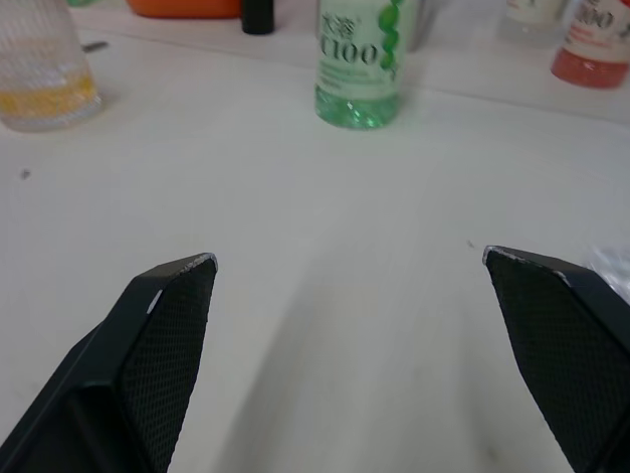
> Guess how far the spot at pixel x=304, y=437 is from the lens. Give it in inches.
5.3
> depth check: the spot at pixel x=542, y=257 vs the spot at pixel x=301, y=421, which is farther
spot at pixel x=301, y=421
> The spot at pixel x=335, y=28 vs the spot at pixel x=413, y=392: how much deeper into the scene is the first? Give it in inches.
4.5
